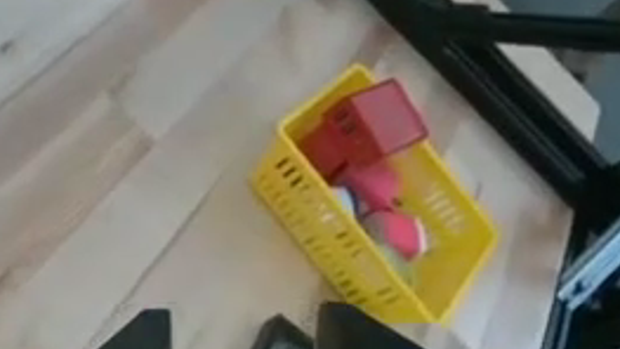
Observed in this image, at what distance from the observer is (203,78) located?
0.522m

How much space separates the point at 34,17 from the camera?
17.81 inches

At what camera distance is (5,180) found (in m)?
0.389

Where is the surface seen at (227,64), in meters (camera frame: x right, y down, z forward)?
(-0.061, -0.078, 0.544)

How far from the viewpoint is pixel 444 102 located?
2.283 feet

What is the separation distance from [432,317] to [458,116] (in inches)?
10.78

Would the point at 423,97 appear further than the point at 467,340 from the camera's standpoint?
Yes

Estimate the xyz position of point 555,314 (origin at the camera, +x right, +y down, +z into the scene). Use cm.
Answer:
(19.2, 11.3, 64.7)

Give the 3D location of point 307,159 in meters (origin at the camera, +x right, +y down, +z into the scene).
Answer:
(-0.004, -0.010, 0.507)

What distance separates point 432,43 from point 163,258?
37.0 centimetres

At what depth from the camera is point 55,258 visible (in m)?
0.386

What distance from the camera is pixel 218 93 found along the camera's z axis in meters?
0.524

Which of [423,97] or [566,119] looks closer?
[423,97]

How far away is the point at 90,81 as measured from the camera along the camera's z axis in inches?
18.03

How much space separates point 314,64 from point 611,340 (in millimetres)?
428

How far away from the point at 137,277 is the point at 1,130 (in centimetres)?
11.1

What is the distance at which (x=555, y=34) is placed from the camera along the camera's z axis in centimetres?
66.1

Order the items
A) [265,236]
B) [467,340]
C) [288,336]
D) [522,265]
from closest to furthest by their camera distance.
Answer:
[288,336] → [265,236] → [467,340] → [522,265]

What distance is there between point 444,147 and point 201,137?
0.248m

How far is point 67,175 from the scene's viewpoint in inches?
16.34

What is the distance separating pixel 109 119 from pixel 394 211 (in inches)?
8.06

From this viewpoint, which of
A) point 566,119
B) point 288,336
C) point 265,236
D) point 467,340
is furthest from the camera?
point 566,119
